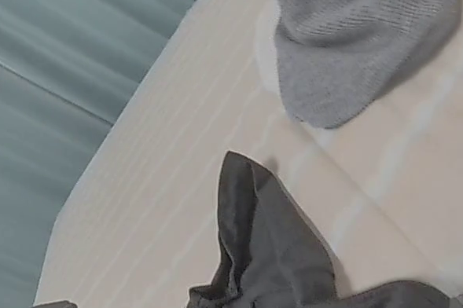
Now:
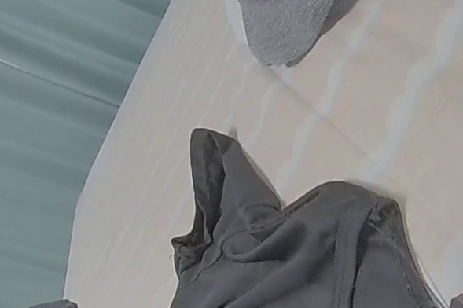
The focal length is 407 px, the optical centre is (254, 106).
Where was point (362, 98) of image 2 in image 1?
[431, 191]
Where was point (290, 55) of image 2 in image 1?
[332, 117]
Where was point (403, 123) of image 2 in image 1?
out of view
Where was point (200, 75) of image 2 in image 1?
[212, 114]
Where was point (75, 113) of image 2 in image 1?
[65, 125]
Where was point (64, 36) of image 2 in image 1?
[66, 44]
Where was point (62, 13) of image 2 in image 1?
[67, 20]
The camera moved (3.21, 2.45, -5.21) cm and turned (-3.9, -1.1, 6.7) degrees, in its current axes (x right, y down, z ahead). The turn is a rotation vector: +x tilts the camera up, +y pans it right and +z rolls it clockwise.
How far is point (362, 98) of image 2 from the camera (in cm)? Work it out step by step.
In image 1: (431, 191)
Lens distortion: too large to triangulate
Depth ≈ 25.4 cm
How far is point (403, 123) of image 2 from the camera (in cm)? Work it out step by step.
In image 1: out of view, so can't triangulate
Depth ≈ 21.6 cm
